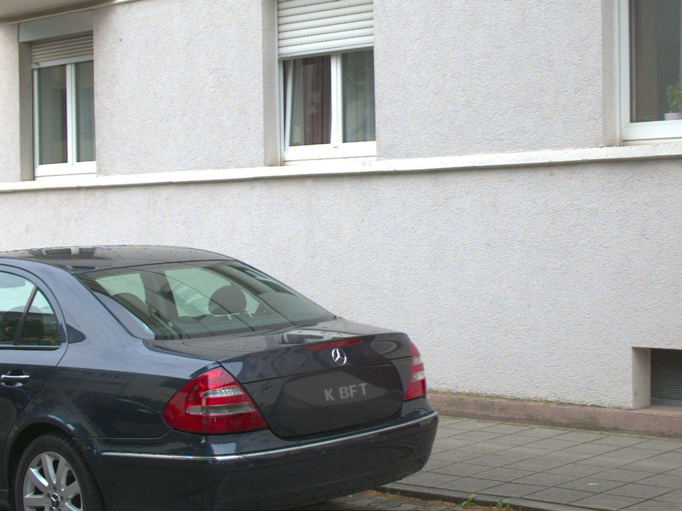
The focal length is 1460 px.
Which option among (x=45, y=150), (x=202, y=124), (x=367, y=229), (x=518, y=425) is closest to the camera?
(x=518, y=425)

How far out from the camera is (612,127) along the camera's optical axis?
31.1 ft

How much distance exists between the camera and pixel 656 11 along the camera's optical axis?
10086 mm

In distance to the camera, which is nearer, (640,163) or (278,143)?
(640,163)

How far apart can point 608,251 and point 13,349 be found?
4.10m

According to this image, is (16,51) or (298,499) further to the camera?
(16,51)

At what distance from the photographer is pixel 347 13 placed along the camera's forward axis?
11.3m

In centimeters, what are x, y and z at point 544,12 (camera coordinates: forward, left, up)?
(980, -137, 162)

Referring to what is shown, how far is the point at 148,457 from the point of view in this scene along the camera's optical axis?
6468 mm

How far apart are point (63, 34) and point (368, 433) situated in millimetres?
7877

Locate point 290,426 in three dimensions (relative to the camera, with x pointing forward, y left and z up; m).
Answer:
(6.57, 0.23, -0.77)

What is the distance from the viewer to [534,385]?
9993 mm

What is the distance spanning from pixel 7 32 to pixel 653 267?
24.8 feet

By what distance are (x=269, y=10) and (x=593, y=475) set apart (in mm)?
5052

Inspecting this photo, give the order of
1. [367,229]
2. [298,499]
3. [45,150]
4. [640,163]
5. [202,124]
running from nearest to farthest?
[298,499] < [640,163] < [367,229] < [202,124] < [45,150]

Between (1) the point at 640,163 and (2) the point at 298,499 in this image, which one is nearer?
(2) the point at 298,499

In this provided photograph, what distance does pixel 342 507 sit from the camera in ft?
21.6

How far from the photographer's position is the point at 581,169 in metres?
9.61

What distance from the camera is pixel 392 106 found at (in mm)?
10764

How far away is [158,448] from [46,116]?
828 cm

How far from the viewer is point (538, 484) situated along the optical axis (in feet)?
27.1

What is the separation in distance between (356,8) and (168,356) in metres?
5.30

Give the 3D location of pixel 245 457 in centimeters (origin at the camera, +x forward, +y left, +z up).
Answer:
(630, 41, -87)
